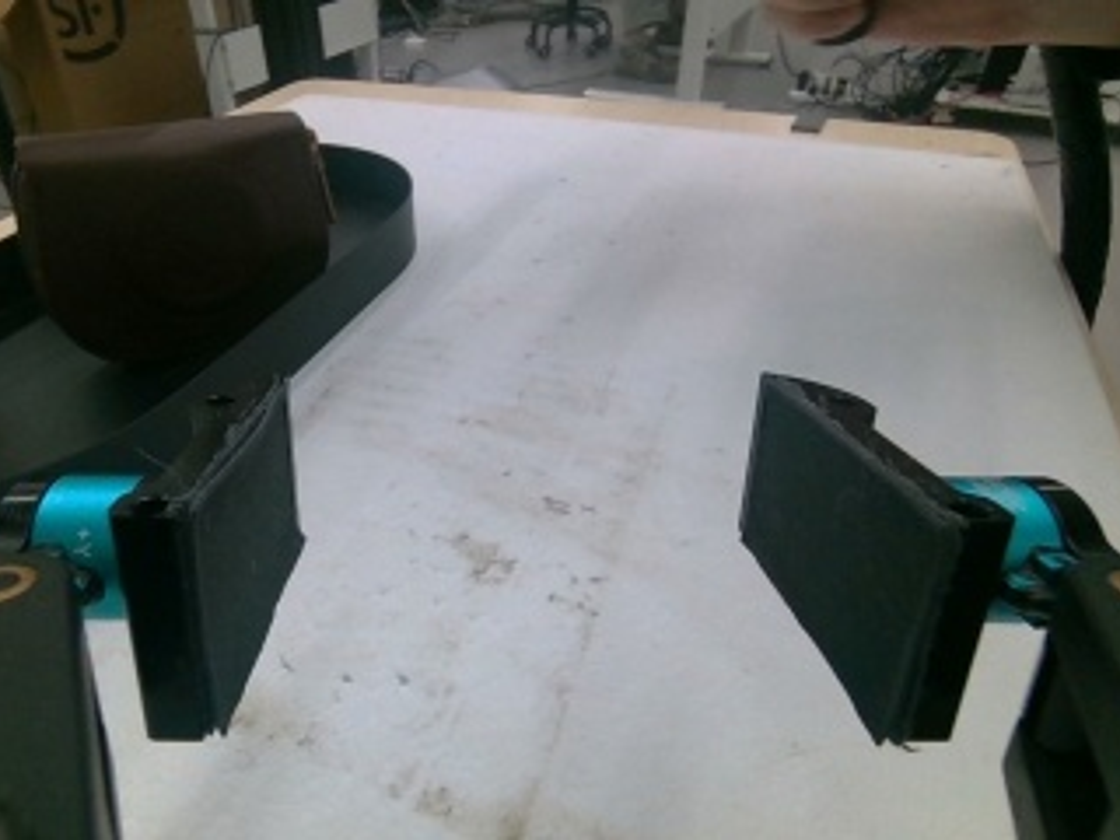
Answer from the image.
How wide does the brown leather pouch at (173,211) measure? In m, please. Around 0.107 m, I'd say.
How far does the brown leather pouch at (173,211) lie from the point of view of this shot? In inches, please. 10.5 in or so.
